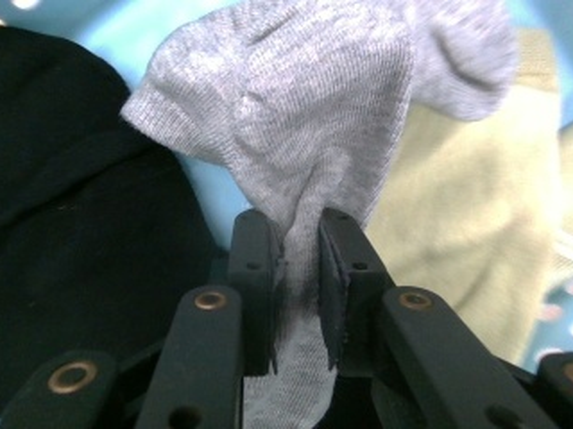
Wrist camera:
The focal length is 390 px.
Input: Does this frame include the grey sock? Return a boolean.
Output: true
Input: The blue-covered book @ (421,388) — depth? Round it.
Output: no blue-covered book in view
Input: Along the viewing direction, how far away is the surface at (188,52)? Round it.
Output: 9 cm
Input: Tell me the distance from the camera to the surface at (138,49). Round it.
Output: 14 cm
